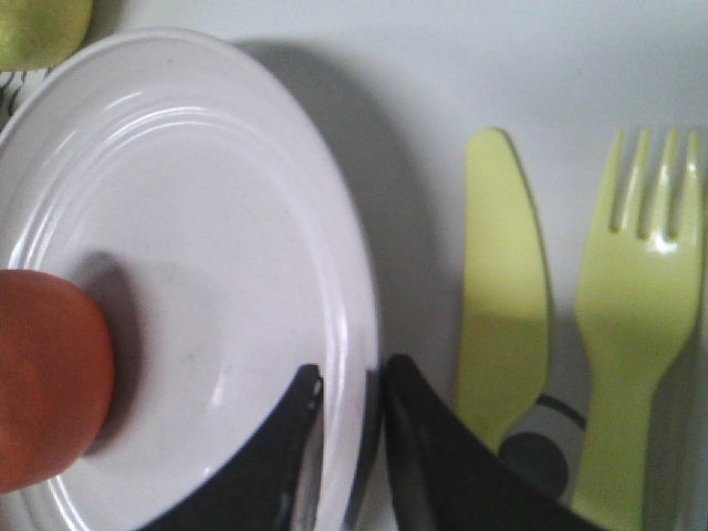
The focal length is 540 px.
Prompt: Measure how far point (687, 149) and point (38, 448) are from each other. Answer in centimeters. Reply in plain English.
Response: Looks like 19.1 cm.

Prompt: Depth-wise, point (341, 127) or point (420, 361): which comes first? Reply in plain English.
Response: That's point (420, 361).

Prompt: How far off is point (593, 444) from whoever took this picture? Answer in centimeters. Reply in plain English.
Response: Close to 12.2 cm.

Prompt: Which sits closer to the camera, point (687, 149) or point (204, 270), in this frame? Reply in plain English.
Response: Point (687, 149) is nearer the lens.

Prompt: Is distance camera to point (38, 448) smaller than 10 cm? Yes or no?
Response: No

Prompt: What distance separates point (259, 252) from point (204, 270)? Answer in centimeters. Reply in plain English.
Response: 2.3 cm

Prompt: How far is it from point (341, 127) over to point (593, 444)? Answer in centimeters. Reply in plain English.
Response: Best guess: 11.2 cm.

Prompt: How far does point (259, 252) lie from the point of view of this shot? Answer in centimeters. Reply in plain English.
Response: 16.4 cm.

